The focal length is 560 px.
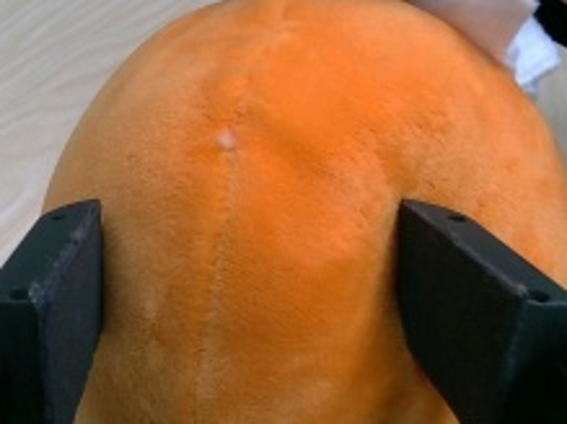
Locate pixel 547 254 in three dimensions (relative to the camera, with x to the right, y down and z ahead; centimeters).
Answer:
(4.5, 0.7, 10.5)

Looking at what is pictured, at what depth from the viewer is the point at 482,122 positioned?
0.340 feet

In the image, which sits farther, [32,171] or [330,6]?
[32,171]

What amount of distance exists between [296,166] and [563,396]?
0.046m

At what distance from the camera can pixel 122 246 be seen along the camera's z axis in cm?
9.0

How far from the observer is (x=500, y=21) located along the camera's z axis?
4.95 inches

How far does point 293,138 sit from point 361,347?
3.4cm

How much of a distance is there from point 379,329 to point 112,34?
0.248m

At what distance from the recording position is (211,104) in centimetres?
9.2

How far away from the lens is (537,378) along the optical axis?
7.4 centimetres

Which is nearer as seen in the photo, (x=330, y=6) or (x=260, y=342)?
(x=260, y=342)

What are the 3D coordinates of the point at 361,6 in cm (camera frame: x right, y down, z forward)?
(1.4, -3.9, 10.8)

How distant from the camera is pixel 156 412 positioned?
0.085 m

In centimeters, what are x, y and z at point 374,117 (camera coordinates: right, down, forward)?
(1.5, -1.6, 9.6)

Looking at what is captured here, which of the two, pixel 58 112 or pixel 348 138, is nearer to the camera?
pixel 348 138

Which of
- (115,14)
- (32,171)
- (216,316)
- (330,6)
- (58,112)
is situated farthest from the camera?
(115,14)

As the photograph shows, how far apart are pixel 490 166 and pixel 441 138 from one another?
0.035 ft

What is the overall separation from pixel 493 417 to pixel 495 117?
2.12 inches

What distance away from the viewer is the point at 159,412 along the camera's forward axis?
0.084 meters

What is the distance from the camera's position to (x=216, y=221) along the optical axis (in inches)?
3.38

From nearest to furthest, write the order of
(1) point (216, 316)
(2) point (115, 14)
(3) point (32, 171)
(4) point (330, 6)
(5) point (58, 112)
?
1. (1) point (216, 316)
2. (4) point (330, 6)
3. (3) point (32, 171)
4. (5) point (58, 112)
5. (2) point (115, 14)

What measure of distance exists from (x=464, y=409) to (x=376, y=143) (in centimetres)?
4.2

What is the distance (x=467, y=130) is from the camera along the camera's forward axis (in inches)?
4.00
